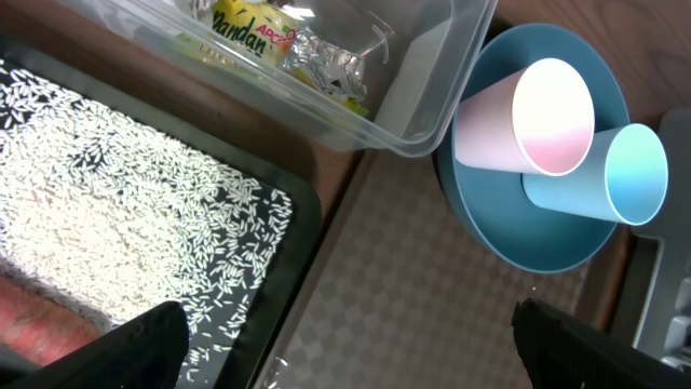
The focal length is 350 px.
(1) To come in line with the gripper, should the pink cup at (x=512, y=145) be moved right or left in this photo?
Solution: left
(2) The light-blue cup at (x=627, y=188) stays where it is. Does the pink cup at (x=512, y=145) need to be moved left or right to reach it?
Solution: right
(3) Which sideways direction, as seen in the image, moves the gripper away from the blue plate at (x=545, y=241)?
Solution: left
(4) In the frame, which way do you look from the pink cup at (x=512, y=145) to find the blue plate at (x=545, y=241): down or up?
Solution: down
